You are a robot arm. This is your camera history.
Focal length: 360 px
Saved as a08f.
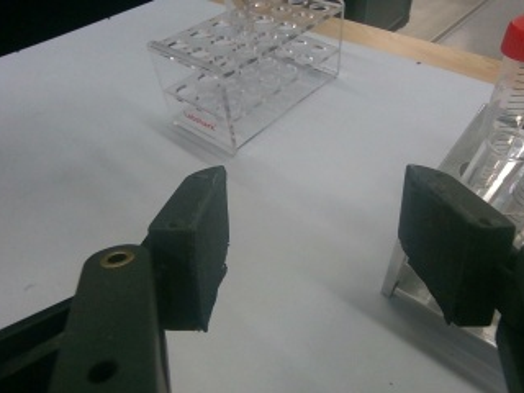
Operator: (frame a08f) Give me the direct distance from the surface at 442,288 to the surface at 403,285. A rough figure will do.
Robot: About 116 millimeters, straight-line.
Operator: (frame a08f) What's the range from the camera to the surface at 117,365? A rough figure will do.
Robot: I'd say 50 millimeters.
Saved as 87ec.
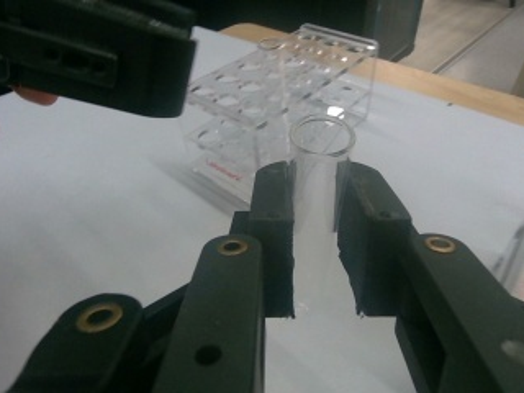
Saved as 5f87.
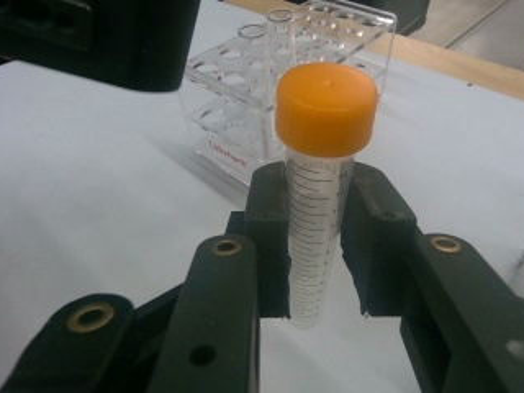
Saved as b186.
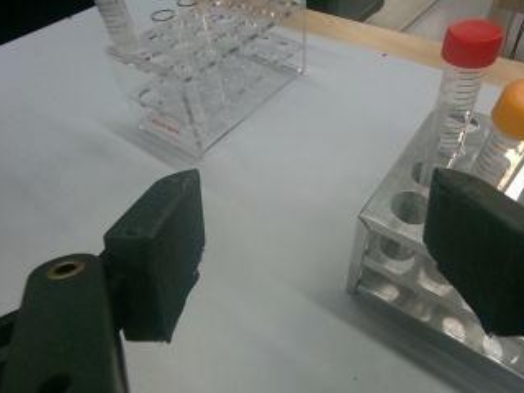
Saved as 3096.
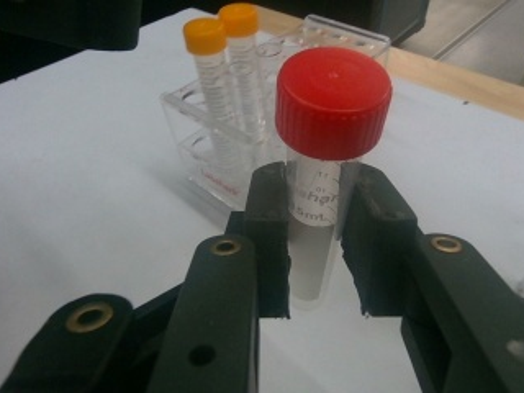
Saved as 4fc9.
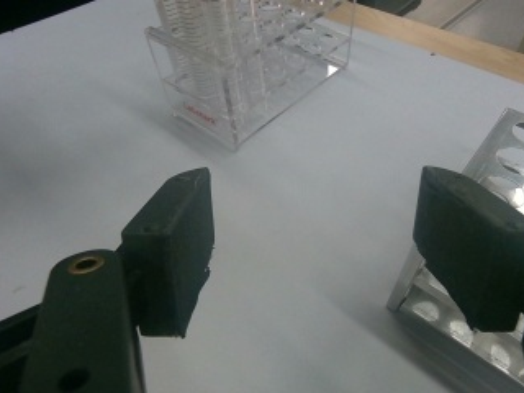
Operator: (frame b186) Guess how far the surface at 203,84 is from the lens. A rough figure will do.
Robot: I'd estimate 275 millimeters.
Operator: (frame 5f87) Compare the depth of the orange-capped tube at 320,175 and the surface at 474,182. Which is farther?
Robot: The surface at 474,182 is the farther one.
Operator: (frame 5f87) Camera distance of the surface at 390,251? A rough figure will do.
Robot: The camera is 75 millimeters from the surface at 390,251.
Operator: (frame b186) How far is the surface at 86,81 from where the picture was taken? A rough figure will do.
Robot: Its depth is about 389 millimeters.
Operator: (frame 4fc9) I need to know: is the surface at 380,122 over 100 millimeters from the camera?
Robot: yes
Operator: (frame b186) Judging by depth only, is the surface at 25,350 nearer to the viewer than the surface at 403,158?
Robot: yes
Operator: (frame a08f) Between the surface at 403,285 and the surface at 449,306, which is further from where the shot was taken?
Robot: The surface at 403,285, by depth.
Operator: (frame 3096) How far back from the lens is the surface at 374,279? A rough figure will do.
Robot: About 79 millimeters.
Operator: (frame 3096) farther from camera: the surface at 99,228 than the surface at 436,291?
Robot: yes
